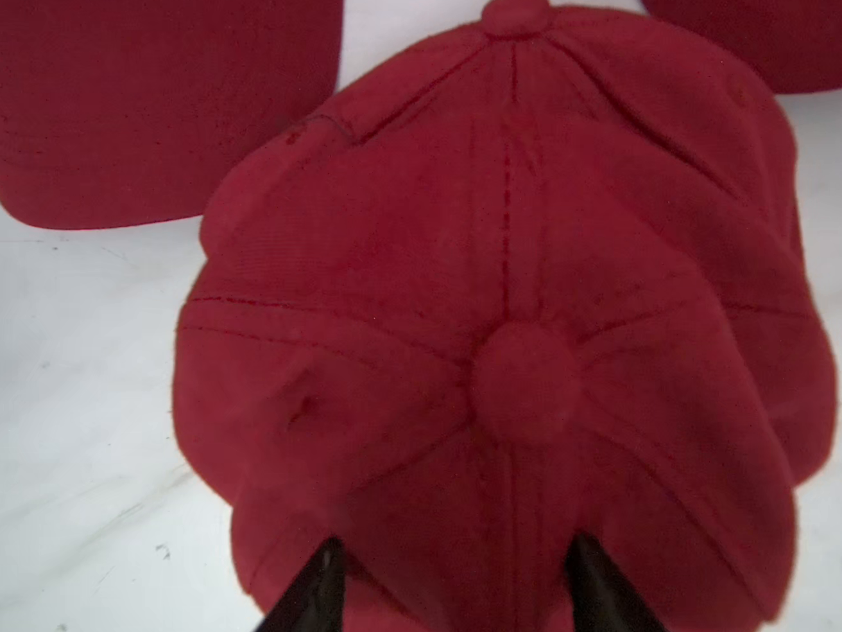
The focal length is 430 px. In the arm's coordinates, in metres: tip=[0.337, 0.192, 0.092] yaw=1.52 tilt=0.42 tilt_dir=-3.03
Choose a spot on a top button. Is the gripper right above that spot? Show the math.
Top button: pixel (519, 11)
Spot straight below the gripper: (459, 564)
Offset right in the picture ≈ 0.012 m
Offset up in the picture ≈ 0.117 m
Picture right, in the arm's axes = (cos(yaw), sin(yaw)) = (cos(1.52), sin(1.52)) = (0.051, 0.999)
Picture up, in the arm's axes = (-sin(yaw), cos(yaw)) = (-0.999, 0.051)
Move = offset right × picture right + offset up × picture up = 0.012 × (0.051, 0.999) + 0.117 × (-0.999, 0.051) = (-0.116, 0.018) m
Goal = tip + move = (0.337, 0.192) + (-0.116, 0.018) = (0.221, 0.210) m
Length of the move = √((-0.116)² + 0.018²) = 0.117 m
Lined up (within 0.02 m)? 0.117 ≥ 0.02, so no
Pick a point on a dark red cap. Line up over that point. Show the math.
Dark red cap: pixel (832, 17)
Spot straight below the gripper: (459, 564)
Offset right in the picture ≈ 0.110 m
Offset up in the picture ≈ 0.137 m
Picture right, in the arm's axes = (cos(yaw), sin(yaw)) = (cos(1.52), sin(1.52)) = (0.051, 0.999)
Picture up, in the arm's axes = (-sin(yaw), cos(yaw)) = (-0.999, 0.051)
Move = offset right × picture right + offset up × picture up = 0.110 × (0.051, 0.999) + 0.137 × (-0.999, 0.051) = (-0.131, 0.117) m
Goal = tip + move = (0.337, 0.192) + (-0.131, 0.117) = (0.206, 0.309) m
Length of the move = √((-0.131)² + 0.117²) = 0.176 m
Lined up already (within 0.02 m)? 0.176 ≥ 0.02, so no
